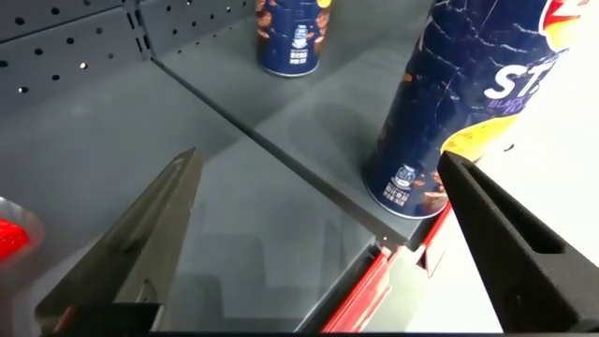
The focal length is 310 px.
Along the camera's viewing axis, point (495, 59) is 0.130 meters out.
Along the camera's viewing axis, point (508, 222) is 0.090 meters out.
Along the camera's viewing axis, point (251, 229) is 0.213 meters out.
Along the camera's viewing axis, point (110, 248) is 0.078 meters out.
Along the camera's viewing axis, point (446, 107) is 0.155 meters out.
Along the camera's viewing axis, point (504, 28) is 0.121 meters out.
